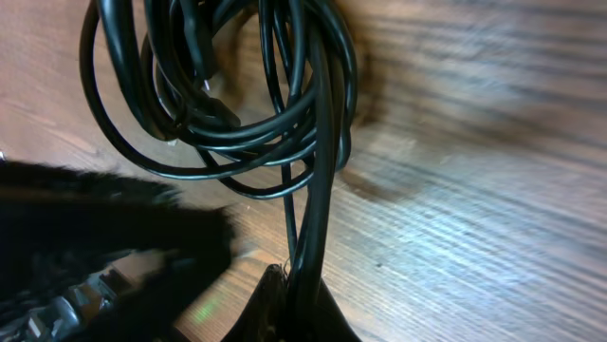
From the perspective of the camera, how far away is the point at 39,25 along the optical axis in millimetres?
279

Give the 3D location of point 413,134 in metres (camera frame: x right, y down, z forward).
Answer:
(0.042, -0.013, 0.115)

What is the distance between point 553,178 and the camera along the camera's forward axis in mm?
94

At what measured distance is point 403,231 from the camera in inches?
5.23

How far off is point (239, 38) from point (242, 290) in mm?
178

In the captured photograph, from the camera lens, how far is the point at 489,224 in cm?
11.1

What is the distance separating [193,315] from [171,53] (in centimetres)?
28.1

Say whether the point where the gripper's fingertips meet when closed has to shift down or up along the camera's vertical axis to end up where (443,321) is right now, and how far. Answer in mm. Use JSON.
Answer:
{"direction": "down", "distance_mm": 34}

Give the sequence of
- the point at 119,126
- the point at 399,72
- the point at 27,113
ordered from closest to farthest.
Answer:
the point at 399,72, the point at 119,126, the point at 27,113

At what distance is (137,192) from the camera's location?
127 millimetres

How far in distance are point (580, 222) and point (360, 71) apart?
0.087 m

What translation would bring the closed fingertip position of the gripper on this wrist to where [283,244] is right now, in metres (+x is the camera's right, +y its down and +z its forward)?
(-0.010, 0.010, 0.090)

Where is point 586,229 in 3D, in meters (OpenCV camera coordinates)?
(0.088, 0.018, 0.094)

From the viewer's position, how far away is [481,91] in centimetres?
9.7

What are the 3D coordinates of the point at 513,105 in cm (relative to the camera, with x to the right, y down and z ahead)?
(6.5, -2.0, 9.4)

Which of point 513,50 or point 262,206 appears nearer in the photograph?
point 513,50

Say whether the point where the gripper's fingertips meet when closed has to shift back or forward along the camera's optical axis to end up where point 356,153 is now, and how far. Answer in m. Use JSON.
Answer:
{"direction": "forward", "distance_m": 0.038}

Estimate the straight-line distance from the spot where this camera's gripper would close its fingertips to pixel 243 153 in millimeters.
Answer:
62

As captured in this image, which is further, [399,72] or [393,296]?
[393,296]

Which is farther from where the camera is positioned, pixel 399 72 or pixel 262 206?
pixel 262 206

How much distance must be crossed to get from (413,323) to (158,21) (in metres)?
0.172

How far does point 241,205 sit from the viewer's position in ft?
0.639

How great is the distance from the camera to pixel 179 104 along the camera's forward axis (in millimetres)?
137

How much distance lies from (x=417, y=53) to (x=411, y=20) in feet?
0.036

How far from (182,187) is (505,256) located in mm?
203

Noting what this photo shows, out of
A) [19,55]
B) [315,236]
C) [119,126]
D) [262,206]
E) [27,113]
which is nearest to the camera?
[315,236]

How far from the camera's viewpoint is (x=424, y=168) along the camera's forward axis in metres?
0.117
